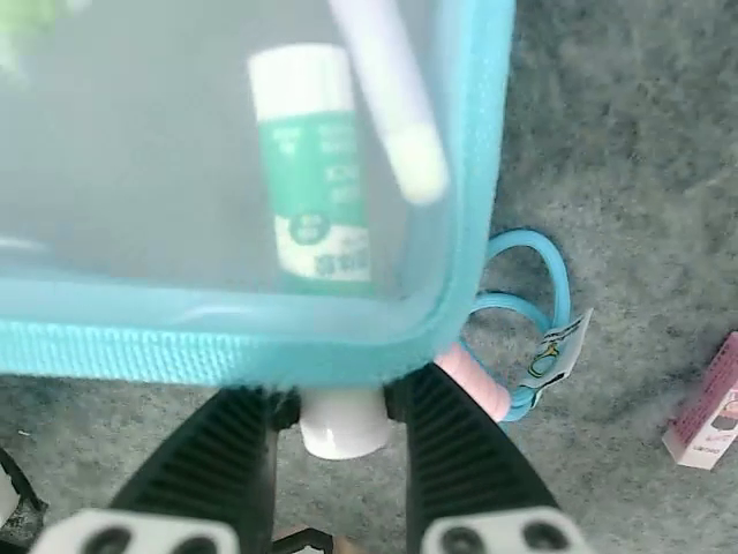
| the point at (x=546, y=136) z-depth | 17.2 cm |
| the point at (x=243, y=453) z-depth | 9.2 cm |
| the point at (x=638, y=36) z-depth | 15.8 cm |
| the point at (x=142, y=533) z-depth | 7.1 cm |
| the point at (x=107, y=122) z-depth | 17.3 cm |
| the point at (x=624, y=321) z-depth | 20.4 cm |
